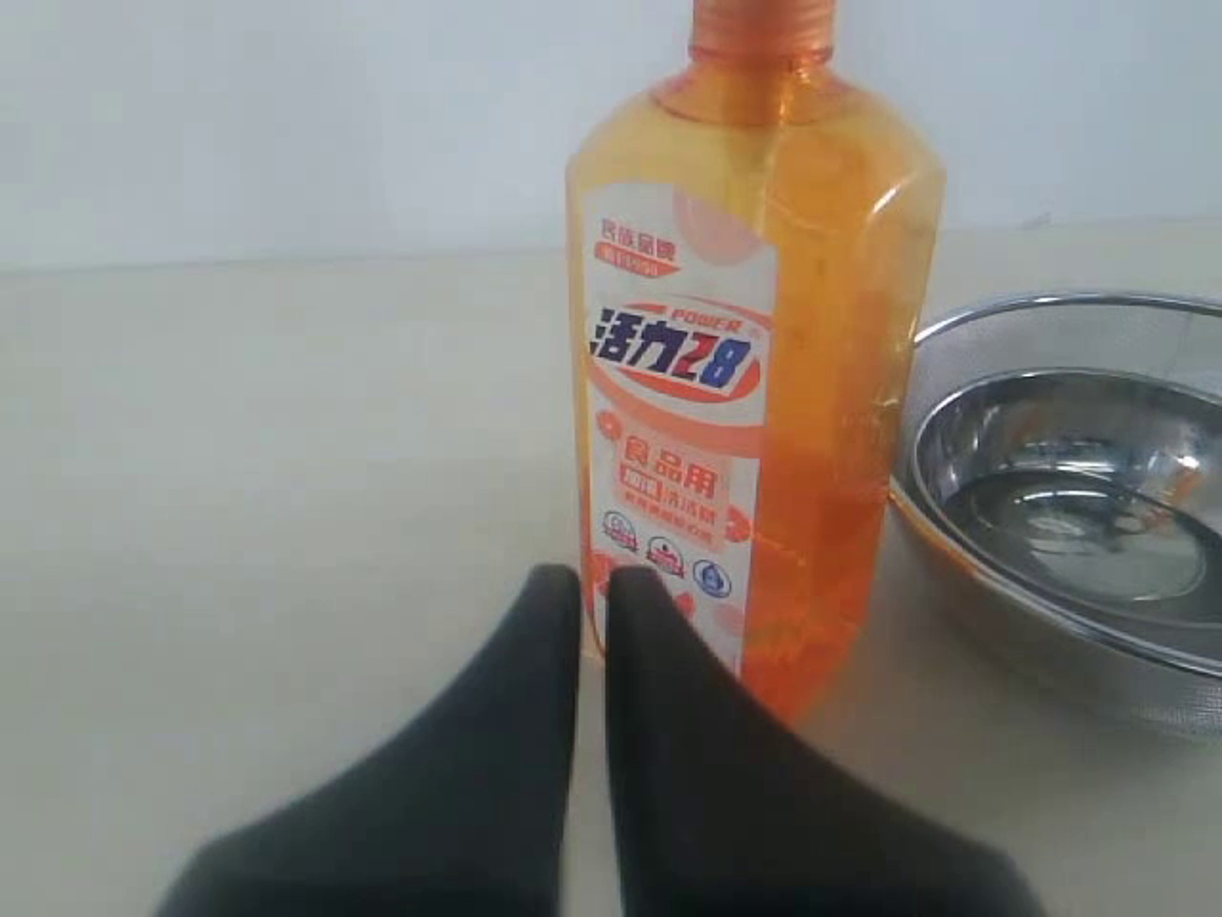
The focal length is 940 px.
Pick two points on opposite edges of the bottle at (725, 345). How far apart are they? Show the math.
Real span ≈ 10.0 cm
Edges: (571, 317), (905, 379)
Span in the image = √((905 - 571)² + (379 - 317)²) = 340 px
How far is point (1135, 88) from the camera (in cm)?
61.3
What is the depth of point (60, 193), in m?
0.641
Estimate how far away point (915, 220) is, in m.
0.238
